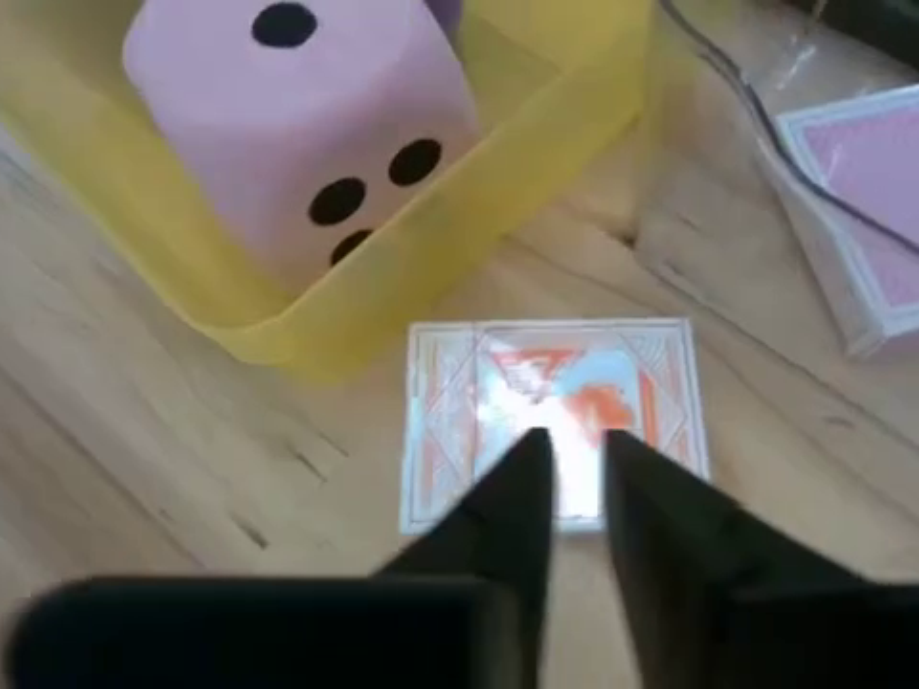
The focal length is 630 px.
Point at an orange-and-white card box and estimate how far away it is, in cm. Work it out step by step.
Location: (569, 376)
Edges: (408, 428), (701, 422)
Size in pixels = √((701 − 408)² + (428 − 422)²) = 293 px
True size ≈ 8.9 cm
Depth = focal length × true size / size in pixels = 630 × 8.9 / 293 = 19.1 cm
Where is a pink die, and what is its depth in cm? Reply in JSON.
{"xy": [311, 102], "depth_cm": 15.4}
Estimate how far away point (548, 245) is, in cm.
23.2
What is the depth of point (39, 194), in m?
0.242
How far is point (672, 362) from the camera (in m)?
0.196
